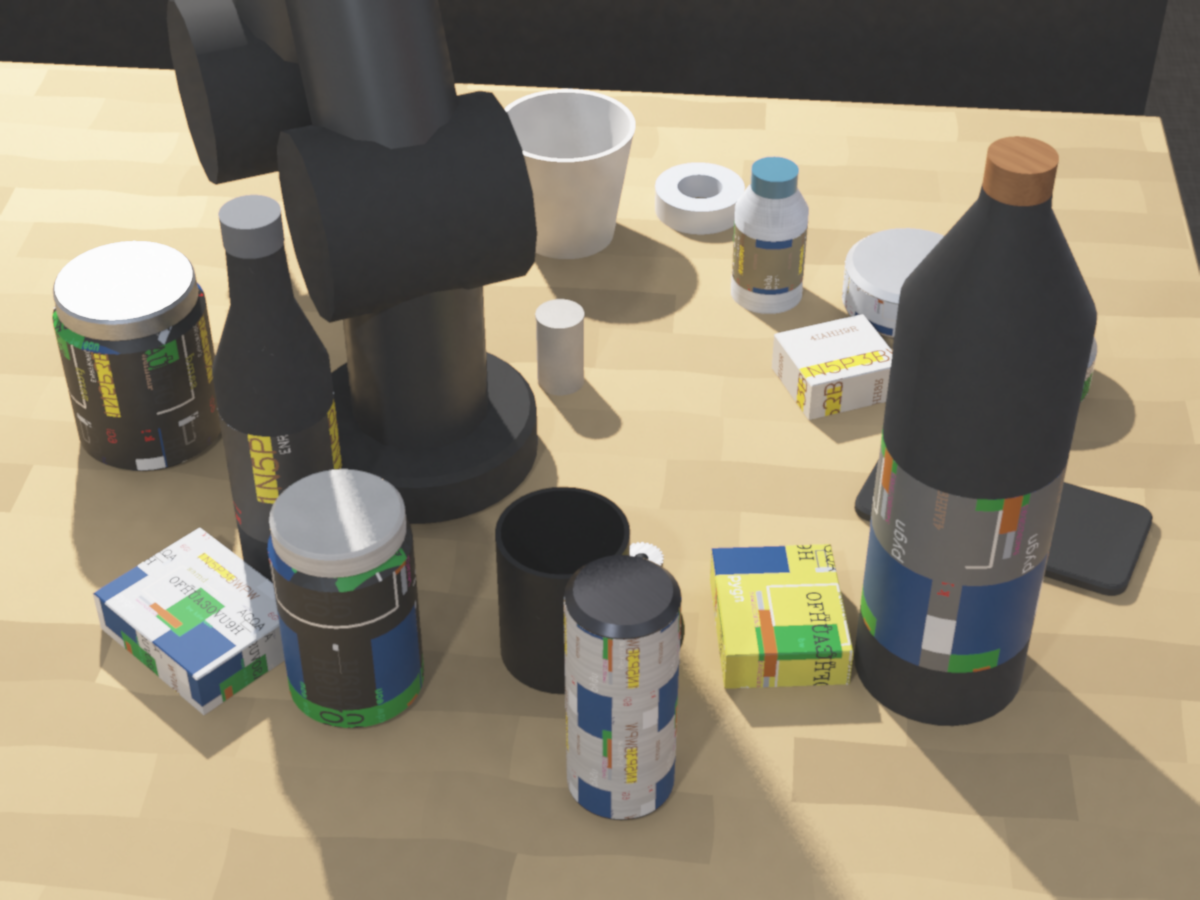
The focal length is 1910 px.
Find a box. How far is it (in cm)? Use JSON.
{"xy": [779, 616], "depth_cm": 99.7}
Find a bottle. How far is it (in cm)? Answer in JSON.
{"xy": [770, 238], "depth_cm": 120.5}
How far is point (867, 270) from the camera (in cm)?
122.0
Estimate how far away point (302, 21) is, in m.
0.976
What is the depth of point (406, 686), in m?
0.966
